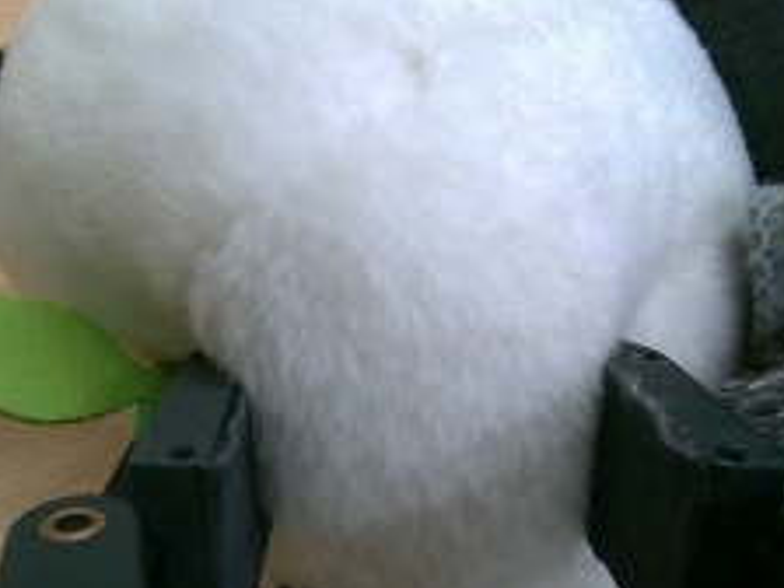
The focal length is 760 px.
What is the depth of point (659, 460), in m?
0.075
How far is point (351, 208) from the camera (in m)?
0.080
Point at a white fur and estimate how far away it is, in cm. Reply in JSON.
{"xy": [376, 180], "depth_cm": 8.0}
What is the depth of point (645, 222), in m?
0.092
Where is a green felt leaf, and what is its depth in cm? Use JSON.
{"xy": [15, 348], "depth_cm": 10.0}
